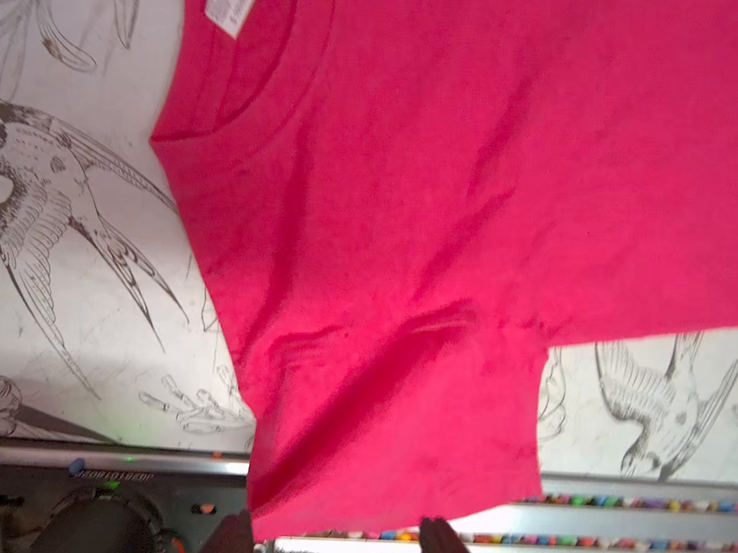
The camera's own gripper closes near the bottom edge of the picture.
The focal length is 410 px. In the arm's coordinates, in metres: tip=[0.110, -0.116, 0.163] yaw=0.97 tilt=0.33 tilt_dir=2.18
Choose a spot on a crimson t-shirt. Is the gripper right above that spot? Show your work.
Crimson t-shirt: at (487, 156)
Spot straight below the gripper: (307, 353)
Gap right in the picture ≈ 0.106 m
Gap up in the picture ≈ 0.108 m
Picture right, in the arm's axes = (cos(yaw), sin(yaw)) = (cos(0.97), sin(0.97)) = (0.565, 0.825)
Picture up, in the arm's axes = (-sin(yaw), cos(yaw)) = (-0.825, 0.565)
Move = gap right × picture right + gap up × picture up = 0.106 × (0.565, 0.825) + 0.108 × (-0.825, 0.565) = (-0.029, 0.148) m
New position = tip + move = (0.110, -0.116) + (-0.029, 0.148) = (0.081, 0.032) m
Distance to move = √((-0.029)² + 0.148²) = 0.151 m
Lined up (within 0.02 m)? 0.151 ≥ 0.02, so no
